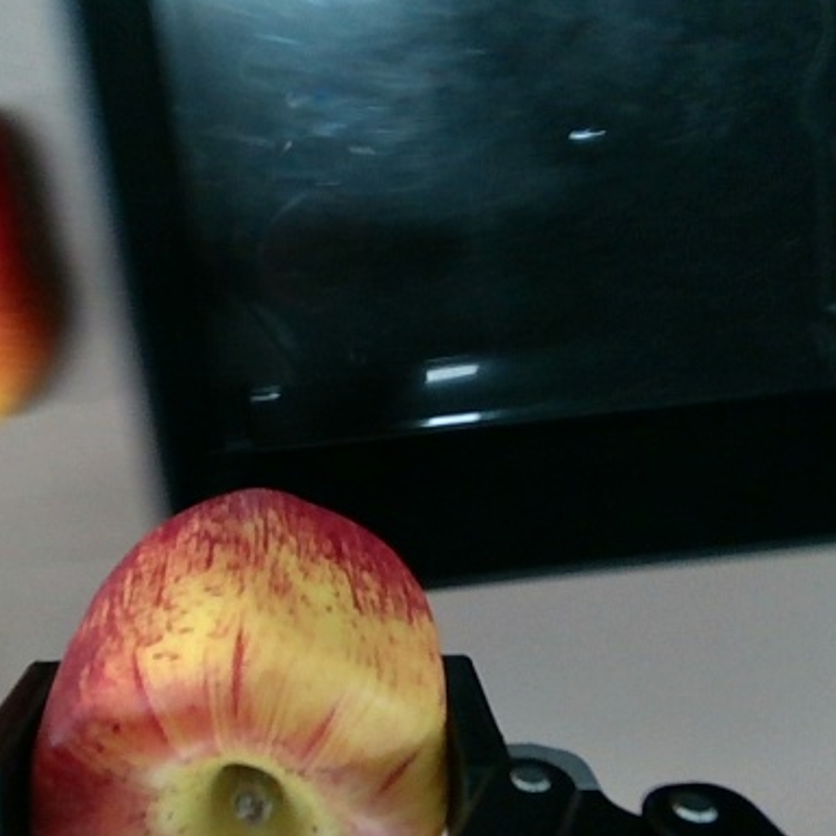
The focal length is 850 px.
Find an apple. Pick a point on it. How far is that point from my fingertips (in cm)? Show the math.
Where the fingertips would meet: pixel (252, 694), depth ≈ 16.4 cm
Apple: pixel (242, 730), depth ≈ 12.6 cm
Ahead = object depth - fingertip depth = 12.6 - 16.4 = -3.8 cm
Right of the fingertips ≈ 0.1 cm
Down from the fingertips ≈ -0.9 cm
Total distance = √(ahead² + right² + down²) = √((-3.8)² + 0.1² + (-0.9)²) = 3.9 cm
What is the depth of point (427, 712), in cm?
13.1
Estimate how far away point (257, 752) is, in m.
0.127
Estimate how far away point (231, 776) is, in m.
0.136
